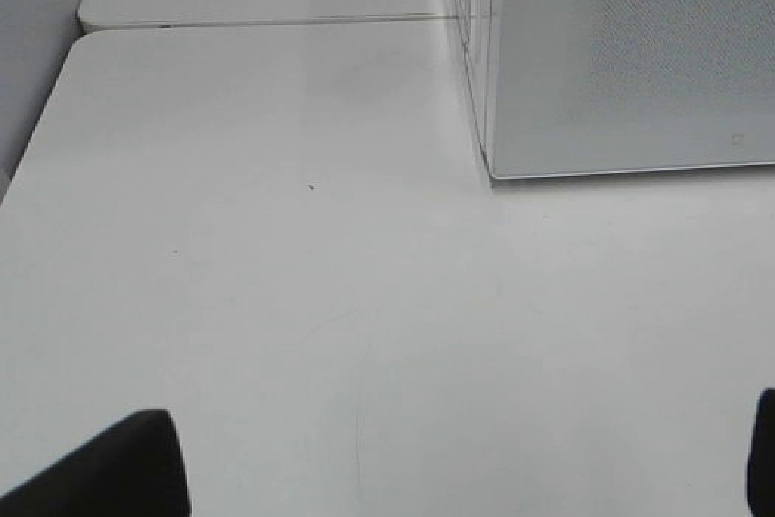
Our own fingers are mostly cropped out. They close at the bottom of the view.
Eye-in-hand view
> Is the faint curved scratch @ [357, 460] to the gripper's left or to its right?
left
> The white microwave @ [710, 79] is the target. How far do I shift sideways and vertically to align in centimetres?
16.3 to the right, 4.4 up
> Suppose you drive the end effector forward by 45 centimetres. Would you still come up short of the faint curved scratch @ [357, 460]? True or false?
false
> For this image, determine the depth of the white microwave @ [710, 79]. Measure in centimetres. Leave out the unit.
47.9
